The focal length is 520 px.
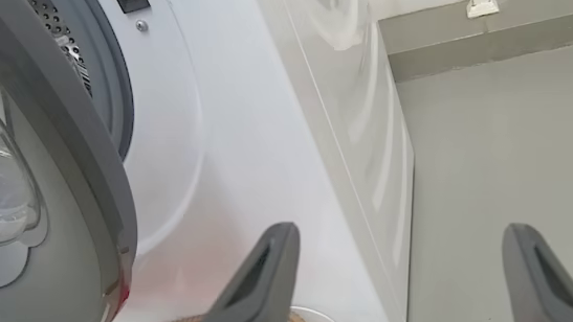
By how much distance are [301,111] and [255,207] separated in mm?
112

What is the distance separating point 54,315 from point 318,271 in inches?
8.88

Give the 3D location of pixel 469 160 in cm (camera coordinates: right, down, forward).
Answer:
(31.1, -0.1, 84.0)

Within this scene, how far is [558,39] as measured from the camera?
40.65 inches

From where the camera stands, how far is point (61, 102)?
30.1cm

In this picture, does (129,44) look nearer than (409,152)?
Yes

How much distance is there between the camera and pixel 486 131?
0.884 meters

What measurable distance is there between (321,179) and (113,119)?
0.603ft

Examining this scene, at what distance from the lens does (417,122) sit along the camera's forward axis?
0.994 metres

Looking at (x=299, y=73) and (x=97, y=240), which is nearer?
(x=97, y=240)

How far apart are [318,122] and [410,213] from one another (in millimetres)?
378

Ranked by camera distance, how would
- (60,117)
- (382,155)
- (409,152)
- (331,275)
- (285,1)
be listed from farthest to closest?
(409,152), (382,155), (331,275), (285,1), (60,117)

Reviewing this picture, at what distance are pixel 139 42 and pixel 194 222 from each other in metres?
0.171

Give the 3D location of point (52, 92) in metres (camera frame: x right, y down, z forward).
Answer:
(-0.122, -0.037, 0.298)

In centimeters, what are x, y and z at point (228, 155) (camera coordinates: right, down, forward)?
(-4.6, -0.5, 44.9)

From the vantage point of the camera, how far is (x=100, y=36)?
0.427 meters

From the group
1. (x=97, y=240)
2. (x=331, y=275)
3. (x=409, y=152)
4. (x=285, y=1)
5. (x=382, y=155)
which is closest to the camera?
(x=97, y=240)

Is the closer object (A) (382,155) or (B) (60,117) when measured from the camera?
(B) (60,117)

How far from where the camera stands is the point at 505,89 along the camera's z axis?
3.198ft

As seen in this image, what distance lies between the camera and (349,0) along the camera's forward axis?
61.6 centimetres

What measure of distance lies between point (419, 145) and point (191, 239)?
21.42 inches

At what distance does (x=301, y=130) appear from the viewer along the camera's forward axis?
417 mm

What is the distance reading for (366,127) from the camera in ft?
1.952
